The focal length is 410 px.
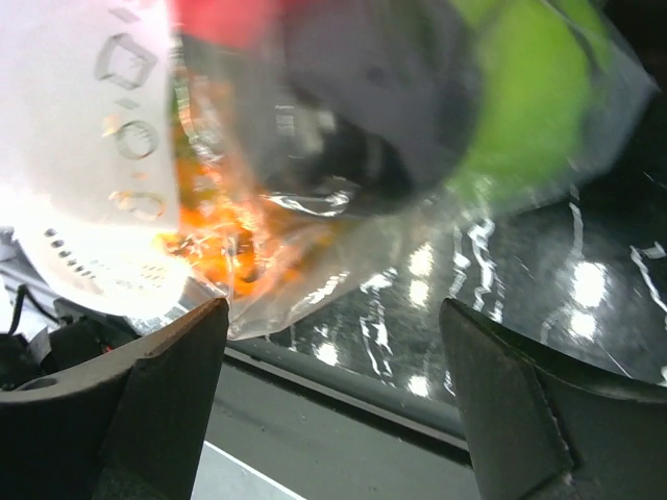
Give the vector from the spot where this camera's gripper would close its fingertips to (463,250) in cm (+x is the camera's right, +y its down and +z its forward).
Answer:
(7.1, -2.2, 7.6)

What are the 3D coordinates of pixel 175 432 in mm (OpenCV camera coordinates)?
(-41, 45, 102)

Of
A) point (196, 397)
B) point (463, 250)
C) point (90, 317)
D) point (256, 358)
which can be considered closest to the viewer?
point (196, 397)

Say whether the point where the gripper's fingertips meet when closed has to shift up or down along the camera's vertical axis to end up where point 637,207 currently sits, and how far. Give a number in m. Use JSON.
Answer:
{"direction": "up", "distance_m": 0.040}

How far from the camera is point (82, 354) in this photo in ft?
1.59

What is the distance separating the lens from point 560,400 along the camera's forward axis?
0.07 m

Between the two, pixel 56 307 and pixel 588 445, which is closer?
pixel 588 445

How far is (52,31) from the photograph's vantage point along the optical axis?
6.95 inches

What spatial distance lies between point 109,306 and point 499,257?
0.27 meters

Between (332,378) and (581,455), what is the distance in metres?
0.26

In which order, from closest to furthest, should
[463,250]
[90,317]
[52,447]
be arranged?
[52,447]
[463,250]
[90,317]

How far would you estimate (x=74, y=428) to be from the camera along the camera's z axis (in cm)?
6.4

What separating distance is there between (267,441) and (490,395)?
13.28 inches

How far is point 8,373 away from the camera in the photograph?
414mm

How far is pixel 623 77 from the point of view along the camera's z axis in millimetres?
164

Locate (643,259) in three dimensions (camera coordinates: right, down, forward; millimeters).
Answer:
(137, 2, 180)

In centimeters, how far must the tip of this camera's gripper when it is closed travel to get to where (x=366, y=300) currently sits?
12.7

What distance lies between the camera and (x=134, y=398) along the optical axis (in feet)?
0.27

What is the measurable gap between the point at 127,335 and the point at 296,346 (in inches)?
10.41

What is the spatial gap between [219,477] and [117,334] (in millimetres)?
209

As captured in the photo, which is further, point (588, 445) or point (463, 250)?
point (463, 250)

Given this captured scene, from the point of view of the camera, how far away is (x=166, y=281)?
9.59 inches

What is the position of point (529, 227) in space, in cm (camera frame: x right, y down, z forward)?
(9.6, -1.3, 20.2)

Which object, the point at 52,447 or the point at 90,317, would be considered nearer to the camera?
the point at 52,447

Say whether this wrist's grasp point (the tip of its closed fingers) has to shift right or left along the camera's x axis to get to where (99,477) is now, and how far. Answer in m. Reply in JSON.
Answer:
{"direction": "left", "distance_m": 0.040}

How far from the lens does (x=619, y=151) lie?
17.3 centimetres

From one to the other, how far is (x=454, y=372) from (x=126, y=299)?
234 mm
